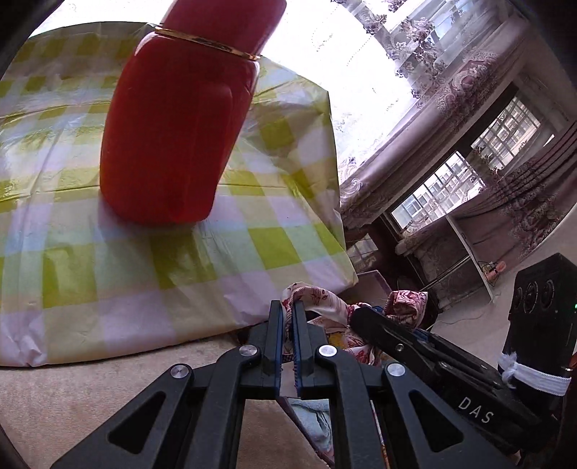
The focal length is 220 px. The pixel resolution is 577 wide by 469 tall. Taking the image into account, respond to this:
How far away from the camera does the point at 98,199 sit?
0.545 feet

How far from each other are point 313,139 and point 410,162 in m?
1.04

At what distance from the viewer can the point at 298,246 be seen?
0.29 meters

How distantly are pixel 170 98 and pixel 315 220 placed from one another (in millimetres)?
274

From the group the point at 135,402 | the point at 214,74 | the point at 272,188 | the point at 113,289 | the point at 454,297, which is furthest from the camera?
the point at 454,297

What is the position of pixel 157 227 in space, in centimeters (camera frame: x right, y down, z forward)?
(-12.4, -2.1, 19.3)

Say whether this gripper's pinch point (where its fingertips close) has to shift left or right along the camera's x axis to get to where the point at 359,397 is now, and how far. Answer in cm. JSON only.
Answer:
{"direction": "right", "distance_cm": 2.2}

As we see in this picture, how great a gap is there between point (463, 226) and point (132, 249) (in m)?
2.09

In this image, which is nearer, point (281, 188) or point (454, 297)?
point (281, 188)

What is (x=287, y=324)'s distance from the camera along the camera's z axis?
4.45 inches

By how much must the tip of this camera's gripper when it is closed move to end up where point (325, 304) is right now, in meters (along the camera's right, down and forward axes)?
(0.025, -0.001, 0.000)

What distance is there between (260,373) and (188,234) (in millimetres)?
176

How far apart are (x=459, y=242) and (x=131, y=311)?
7.033 ft

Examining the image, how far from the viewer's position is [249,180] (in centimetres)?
31.9

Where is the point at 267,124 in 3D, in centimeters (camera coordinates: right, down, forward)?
(-3.2, -23.9, 37.8)

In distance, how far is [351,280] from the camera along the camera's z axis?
31.2 centimetres

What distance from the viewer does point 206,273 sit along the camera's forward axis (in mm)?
198

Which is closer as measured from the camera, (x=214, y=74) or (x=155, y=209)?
(x=214, y=74)

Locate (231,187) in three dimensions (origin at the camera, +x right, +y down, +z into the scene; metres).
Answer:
(-0.072, -0.084, 0.289)

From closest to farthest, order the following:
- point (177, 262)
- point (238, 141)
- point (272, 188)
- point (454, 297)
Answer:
1. point (177, 262)
2. point (272, 188)
3. point (238, 141)
4. point (454, 297)

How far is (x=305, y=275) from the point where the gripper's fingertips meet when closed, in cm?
14.0

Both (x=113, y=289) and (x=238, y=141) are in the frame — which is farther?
(x=238, y=141)

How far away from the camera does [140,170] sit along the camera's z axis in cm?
13.4

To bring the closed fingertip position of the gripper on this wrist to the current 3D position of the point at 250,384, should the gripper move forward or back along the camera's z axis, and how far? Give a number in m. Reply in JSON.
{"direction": "back", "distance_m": 0.065}

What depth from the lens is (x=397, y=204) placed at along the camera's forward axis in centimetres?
200.0

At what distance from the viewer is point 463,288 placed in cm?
146.2

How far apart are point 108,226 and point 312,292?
7.56 inches
